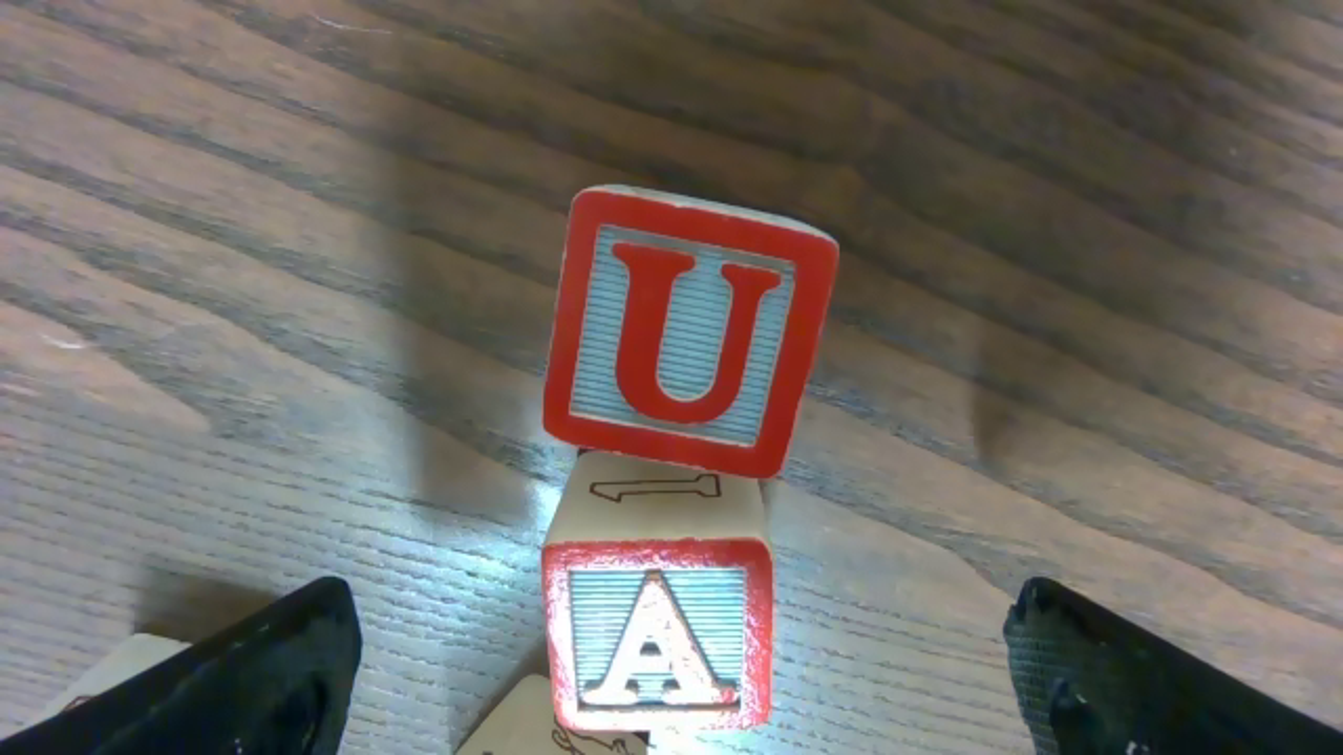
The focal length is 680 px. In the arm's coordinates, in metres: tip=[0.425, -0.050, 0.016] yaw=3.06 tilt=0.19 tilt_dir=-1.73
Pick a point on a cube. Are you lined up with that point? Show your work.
Cube: pixel (655, 634)
Going straight down, the gripper lands at: (670, 619)
Error right in the image ≈ -0.002 m
Error up in the image ≈ 0.002 m
Image right, in the arm's axes = (cos(yaw), sin(yaw)) = (cos(3.06), sin(3.06)) = (-0.997, 0.082)
Image up, in the arm's axes = (-sin(yaw), cos(yaw)) = (-0.082, -0.997)
Move = error right * image right + error up * image up = -0.002 * (-0.997, 0.082) + 0.002 * (-0.082, -0.997) = (0.002, -0.002) m
Target = tip + move = (0.425, -0.050) + (0.002, -0.002) = (0.427, -0.052) m
Length of the move = sqrt(0.002^2 + (-0.002)^2) = 0.003 m
Lined up (within 0.02 m)? 0.003 < 0.02, so yes
